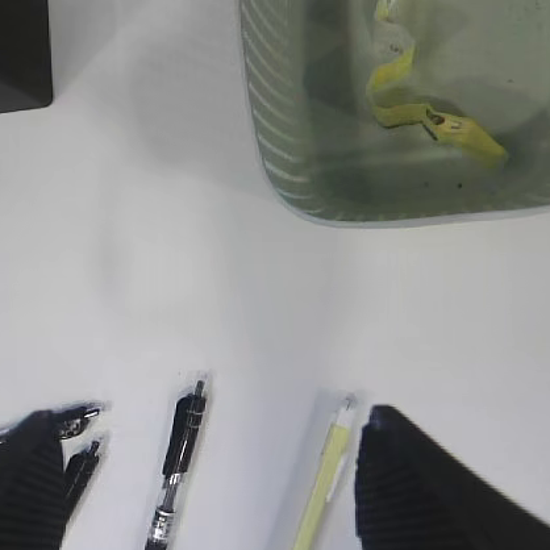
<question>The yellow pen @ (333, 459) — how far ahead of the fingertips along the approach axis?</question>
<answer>Approximately 167 mm.</answer>
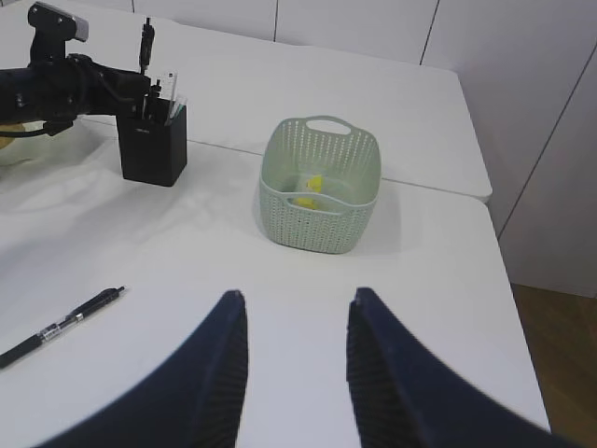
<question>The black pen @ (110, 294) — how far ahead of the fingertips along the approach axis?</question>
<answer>Approximately 318 mm.</answer>
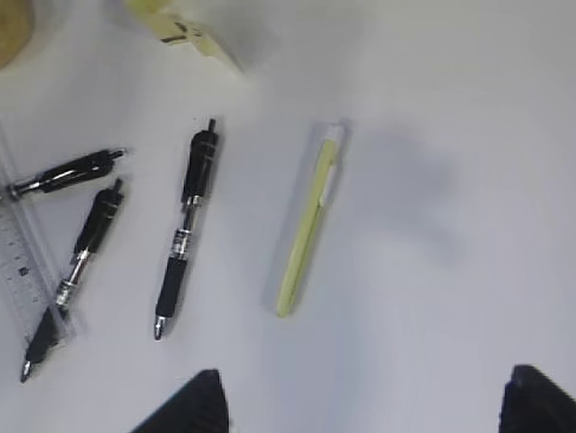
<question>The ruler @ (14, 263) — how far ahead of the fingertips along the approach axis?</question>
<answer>Approximately 264 mm.</answer>
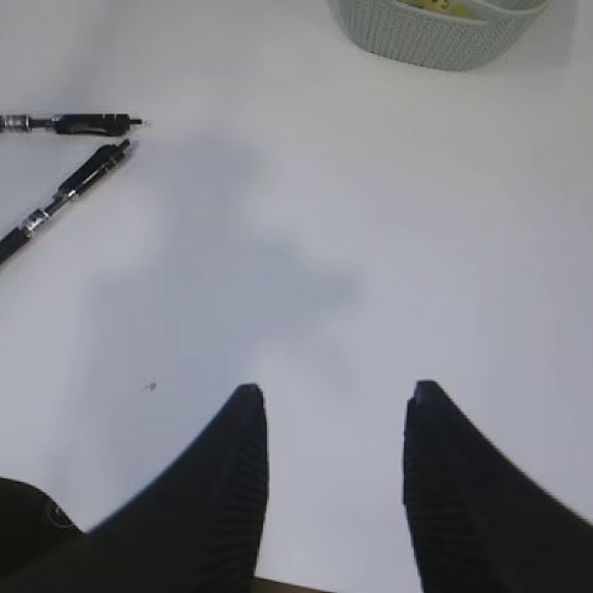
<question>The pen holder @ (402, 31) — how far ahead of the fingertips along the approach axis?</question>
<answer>Approximately 360 mm.</answer>
